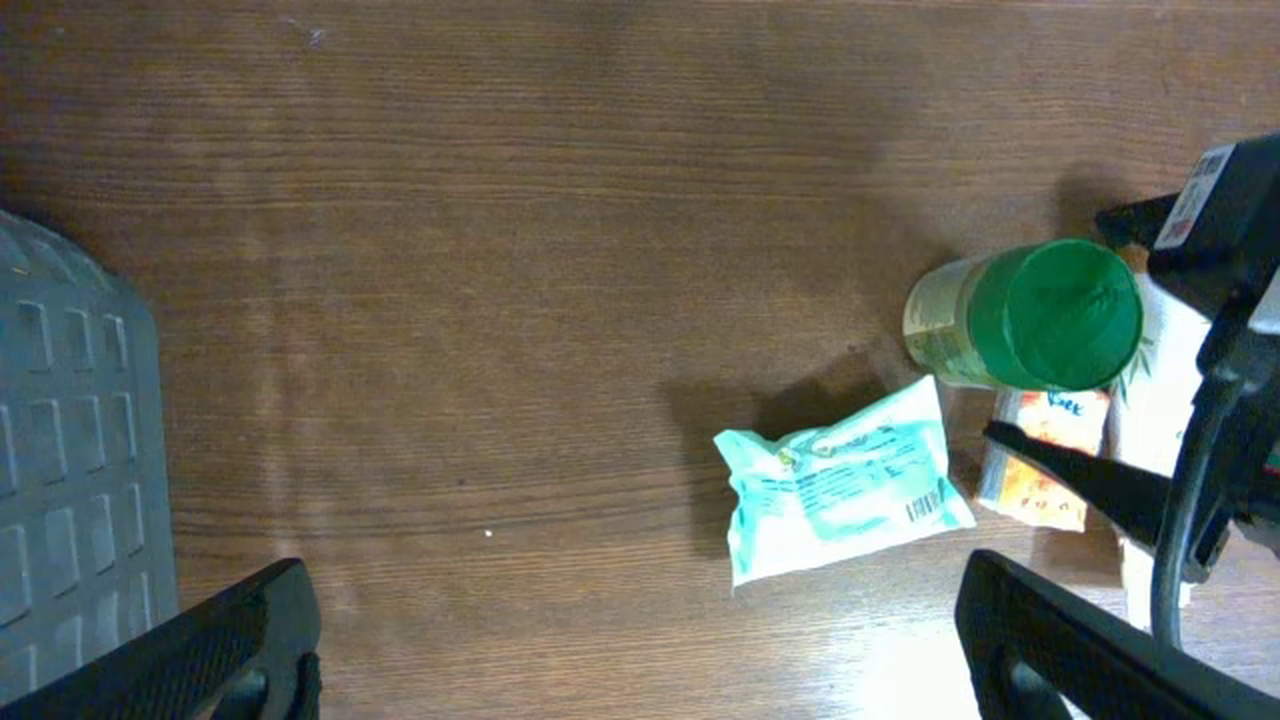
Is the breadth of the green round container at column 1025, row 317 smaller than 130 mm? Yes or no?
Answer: Yes
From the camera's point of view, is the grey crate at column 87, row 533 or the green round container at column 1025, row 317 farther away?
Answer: The green round container
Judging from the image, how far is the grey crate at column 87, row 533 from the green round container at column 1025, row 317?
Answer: 37.1 cm
